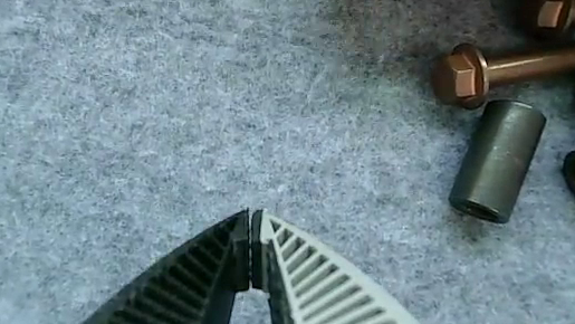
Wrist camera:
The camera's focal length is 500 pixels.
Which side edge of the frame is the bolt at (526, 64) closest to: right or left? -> right
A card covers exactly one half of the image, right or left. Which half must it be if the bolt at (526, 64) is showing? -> left
